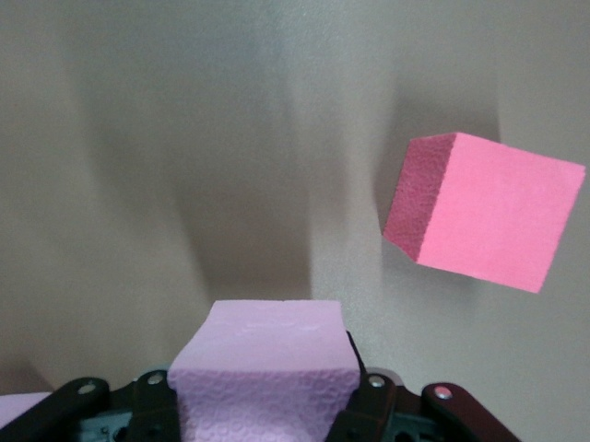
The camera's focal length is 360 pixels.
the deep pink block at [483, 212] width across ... 0.058 m
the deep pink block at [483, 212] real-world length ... 0.081 m
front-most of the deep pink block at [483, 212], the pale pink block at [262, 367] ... the pale pink block
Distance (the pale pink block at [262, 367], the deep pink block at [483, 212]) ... 0.112 m
